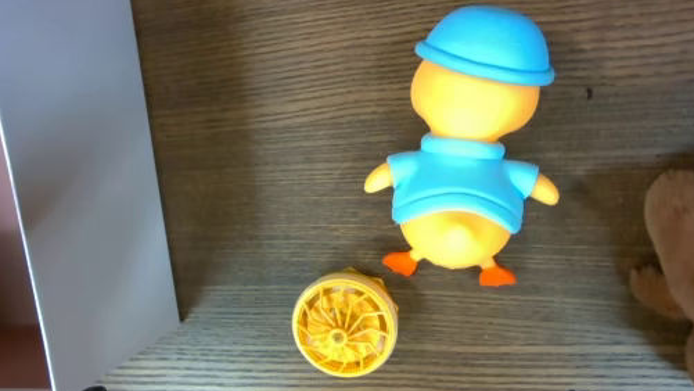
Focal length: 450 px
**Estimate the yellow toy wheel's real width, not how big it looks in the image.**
0.051 m

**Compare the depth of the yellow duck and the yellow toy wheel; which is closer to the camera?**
the yellow duck

